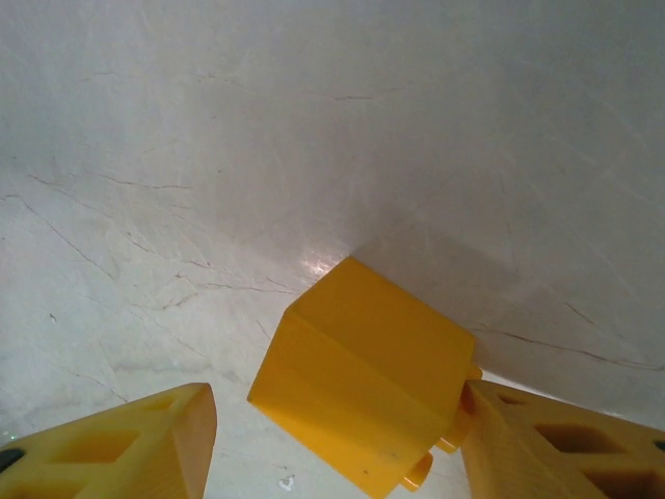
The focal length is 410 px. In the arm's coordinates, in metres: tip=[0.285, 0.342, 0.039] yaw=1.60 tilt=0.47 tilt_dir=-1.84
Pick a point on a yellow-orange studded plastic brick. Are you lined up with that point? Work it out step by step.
Yellow-orange studded plastic brick: pixel (366, 369)
Going straight down, the gripper lands at: (334, 404)
Error right in the image ≈ 0.009 m
Error up in the image ≈ 0.016 m
Image right, in the arm's axes = (cos(yaw), sin(yaw)) = (cos(1.60), sin(1.60)) = (-0.029, 1.000)
Image up, in the arm's axes = (-sin(yaw), cos(yaw)) = (-1.000, -0.029)
Move = error right × image right + error up × image up = 0.009 × (-0.029, 1.000) + 0.016 × (-1.000, -0.029) = (-0.016, 0.009) m
Target = tip + move = (0.285, 0.342) + (-0.016, 0.009) = (0.269, 0.351) m
Distance to move = √((-0.016)² + 0.009²) = 0.018 m
Lined up (within 0.02 m)? 0.018 < 0.02, so yes
